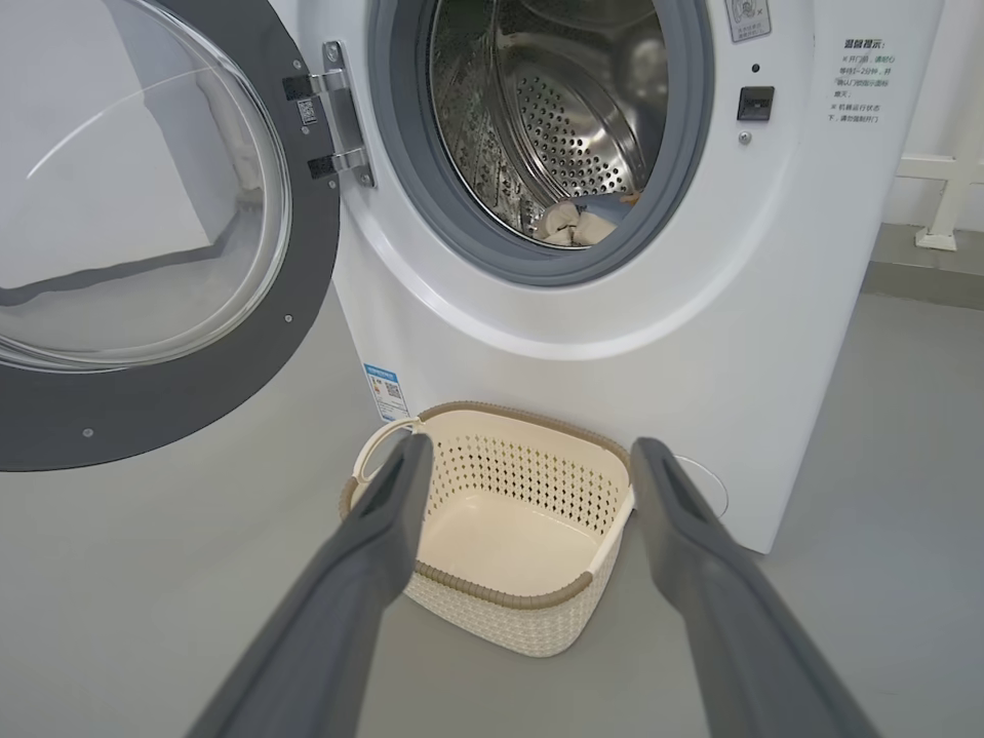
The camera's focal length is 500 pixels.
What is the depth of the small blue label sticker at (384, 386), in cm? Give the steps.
True size ≈ 8.7 cm
Edges: (376, 366), (398, 419)
Size in the image = √((398 − 376)² + (419 − 366)²) = 57 px
Depth = focal length × true size ÷ size in the image = 500 × 8.7 ÷ 57 = 76.3 cm
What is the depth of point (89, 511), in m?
0.69
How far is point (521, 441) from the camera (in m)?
0.59
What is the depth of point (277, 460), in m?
0.75
